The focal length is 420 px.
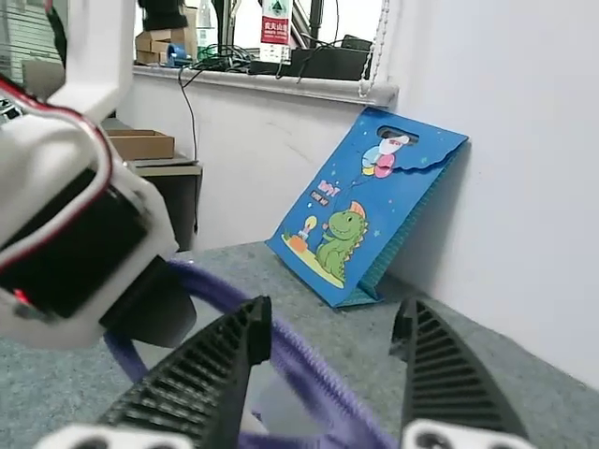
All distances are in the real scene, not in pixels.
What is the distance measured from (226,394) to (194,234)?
4.276ft

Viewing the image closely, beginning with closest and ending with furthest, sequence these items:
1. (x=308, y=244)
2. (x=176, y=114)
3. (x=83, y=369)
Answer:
(x=83, y=369)
(x=308, y=244)
(x=176, y=114)

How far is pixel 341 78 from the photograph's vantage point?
73.3 centimetres

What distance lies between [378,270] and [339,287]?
0.177 feet

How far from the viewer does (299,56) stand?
0.829 m

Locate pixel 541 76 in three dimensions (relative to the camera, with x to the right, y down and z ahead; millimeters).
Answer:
(248, -159, 452)

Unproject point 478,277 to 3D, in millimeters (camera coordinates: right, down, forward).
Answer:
(211, 65, 527)

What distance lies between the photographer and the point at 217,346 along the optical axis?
10.2cm

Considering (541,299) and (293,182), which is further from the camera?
(293,182)

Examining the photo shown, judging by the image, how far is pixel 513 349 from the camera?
0.484 metres

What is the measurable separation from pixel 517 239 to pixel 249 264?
0.357m

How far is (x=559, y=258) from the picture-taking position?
450 mm

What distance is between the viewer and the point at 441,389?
86mm

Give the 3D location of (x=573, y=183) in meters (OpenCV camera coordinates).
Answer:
(0.270, -0.042, 0.433)

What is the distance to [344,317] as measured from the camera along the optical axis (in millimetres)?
511

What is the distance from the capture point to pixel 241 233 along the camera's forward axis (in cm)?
106.5

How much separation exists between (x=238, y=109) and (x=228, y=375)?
1.015 m

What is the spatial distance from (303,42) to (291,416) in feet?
3.139

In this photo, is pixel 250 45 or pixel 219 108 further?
pixel 250 45

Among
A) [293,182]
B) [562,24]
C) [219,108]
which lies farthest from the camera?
[219,108]

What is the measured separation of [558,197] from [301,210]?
0.338 metres

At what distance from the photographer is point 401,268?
62.6 cm

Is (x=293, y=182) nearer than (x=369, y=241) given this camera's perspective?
No
